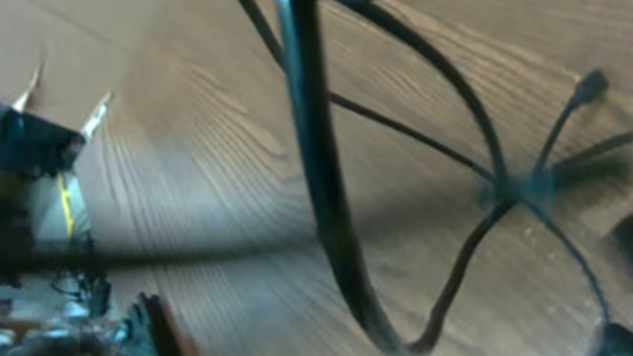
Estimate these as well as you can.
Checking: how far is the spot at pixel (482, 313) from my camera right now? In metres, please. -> Maybe 0.324 metres.
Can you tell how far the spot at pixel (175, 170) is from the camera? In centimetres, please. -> Approximately 65.5 centimetres.
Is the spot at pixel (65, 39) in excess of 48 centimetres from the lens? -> Yes
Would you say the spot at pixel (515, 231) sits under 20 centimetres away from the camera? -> No
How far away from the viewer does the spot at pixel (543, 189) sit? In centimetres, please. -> It's 32.0 centimetres away.
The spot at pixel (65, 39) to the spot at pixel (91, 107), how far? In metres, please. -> approx 0.110 metres
